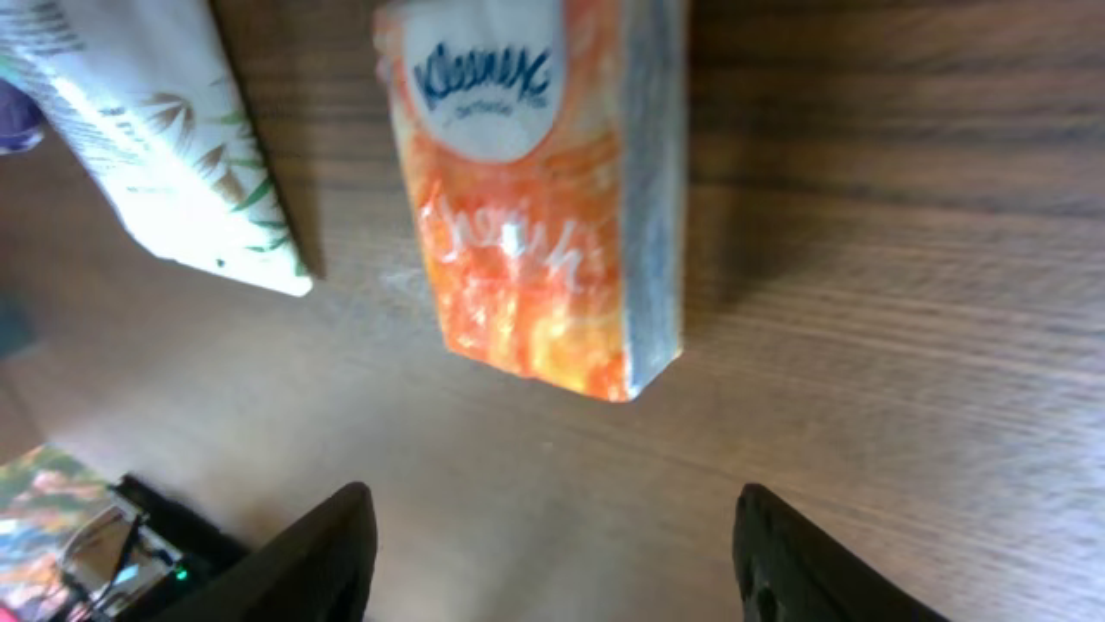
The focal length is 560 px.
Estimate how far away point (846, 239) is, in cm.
9.8
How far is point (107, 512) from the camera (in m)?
0.563
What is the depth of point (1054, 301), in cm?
8.6
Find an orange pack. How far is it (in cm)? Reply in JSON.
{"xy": [536, 83], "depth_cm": 8.6}
